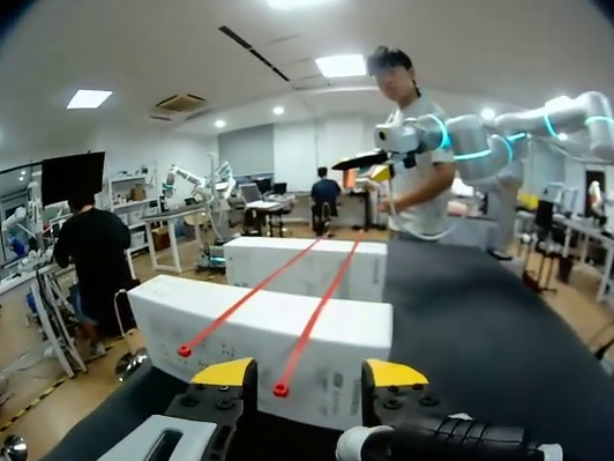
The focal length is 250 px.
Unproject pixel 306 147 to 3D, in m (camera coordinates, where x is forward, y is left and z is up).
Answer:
(5.550, 0.020, 1.968)

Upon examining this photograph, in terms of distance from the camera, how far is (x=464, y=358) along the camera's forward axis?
0.24 metres

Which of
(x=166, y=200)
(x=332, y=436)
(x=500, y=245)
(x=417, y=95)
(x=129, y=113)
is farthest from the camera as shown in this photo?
(x=166, y=200)

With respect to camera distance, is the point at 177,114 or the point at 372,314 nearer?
the point at 372,314

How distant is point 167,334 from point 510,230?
3.00m

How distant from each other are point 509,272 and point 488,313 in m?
0.29

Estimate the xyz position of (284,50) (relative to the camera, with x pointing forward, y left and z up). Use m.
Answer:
(2.367, 0.281, 2.201)

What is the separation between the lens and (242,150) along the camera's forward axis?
598.6 cm

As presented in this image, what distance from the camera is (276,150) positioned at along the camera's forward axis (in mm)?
5758

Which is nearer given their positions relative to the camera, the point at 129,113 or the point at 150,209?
the point at 129,113

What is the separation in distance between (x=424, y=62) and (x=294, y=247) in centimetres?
346.3

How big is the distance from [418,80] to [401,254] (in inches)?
144.58

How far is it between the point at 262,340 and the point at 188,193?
19.706ft

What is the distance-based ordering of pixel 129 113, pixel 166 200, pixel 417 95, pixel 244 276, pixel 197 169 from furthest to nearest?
pixel 197 169 → pixel 166 200 → pixel 129 113 → pixel 417 95 → pixel 244 276

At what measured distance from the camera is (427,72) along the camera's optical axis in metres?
2.68

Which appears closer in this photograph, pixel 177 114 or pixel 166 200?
pixel 177 114

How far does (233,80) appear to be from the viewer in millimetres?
3064

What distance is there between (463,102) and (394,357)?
15.824ft

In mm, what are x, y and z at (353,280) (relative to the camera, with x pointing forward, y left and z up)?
(364, -72, -75)

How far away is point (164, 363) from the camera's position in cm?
22.9

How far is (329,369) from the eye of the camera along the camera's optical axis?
0.502 ft

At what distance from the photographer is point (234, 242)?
0.44 metres

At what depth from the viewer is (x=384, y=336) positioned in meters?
0.15
